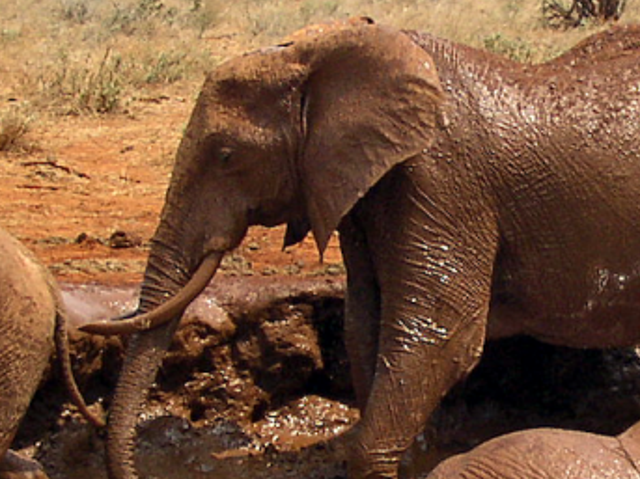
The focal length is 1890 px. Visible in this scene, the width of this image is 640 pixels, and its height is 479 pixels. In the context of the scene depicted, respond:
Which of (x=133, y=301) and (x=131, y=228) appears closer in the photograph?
(x=133, y=301)

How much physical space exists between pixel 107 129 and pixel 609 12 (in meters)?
9.55

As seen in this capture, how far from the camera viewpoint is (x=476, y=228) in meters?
6.69

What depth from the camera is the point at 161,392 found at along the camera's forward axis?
26.3 ft

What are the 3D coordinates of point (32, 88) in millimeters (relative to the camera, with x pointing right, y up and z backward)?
(-2421, 1279, -16240)

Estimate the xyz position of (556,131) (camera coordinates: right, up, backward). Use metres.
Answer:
(0.85, 0.39, -6.73)

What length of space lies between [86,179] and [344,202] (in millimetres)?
6518

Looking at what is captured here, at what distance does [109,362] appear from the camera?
782 centimetres

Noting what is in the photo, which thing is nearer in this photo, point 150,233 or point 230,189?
point 230,189

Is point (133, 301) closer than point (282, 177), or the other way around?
point (282, 177)

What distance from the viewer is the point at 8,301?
6571mm

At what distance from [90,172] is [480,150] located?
684cm

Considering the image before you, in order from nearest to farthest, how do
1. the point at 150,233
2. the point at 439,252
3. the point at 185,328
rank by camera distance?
the point at 439,252 < the point at 185,328 < the point at 150,233

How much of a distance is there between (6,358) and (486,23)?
16.7m

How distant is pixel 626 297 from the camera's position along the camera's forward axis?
6935 mm

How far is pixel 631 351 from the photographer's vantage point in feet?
26.4

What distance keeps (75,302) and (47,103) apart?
7.93m

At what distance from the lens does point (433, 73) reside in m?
6.65

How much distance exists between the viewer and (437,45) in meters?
6.87

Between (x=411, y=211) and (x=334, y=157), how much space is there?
13.0 inches

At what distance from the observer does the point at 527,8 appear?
25.2 metres

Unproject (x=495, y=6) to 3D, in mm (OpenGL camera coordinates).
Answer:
(2382, 3171, -25580)

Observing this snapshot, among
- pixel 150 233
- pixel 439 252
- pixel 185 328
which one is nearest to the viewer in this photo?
pixel 439 252
